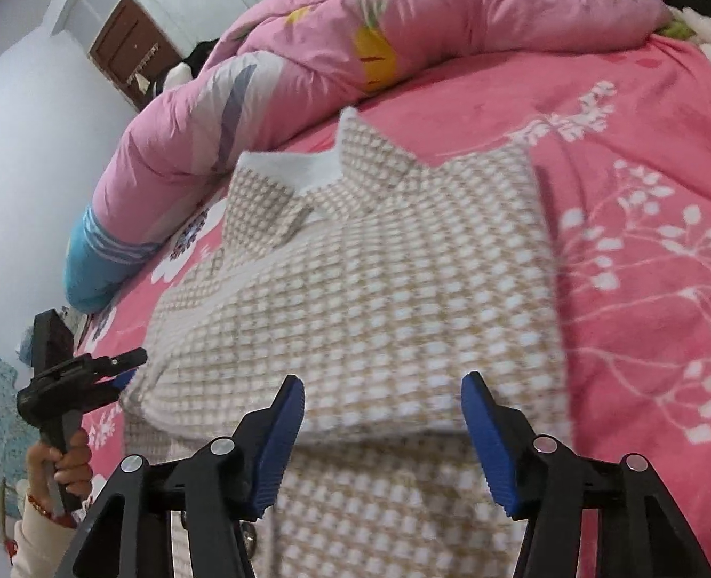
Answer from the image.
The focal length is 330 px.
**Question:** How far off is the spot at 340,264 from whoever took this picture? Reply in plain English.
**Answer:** The distance between the lens and the spot at 340,264 is 20.4 centimetres.

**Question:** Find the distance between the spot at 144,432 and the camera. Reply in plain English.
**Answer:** The z-distance from the camera to the spot at 144,432 is 24.3 centimetres.

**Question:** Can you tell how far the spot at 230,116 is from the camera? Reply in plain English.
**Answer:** From where the picture was taken, the spot at 230,116 is about 47.7 centimetres away.

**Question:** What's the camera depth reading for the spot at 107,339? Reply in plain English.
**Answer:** The spot at 107,339 lies at roughly 58.9 centimetres from the camera.

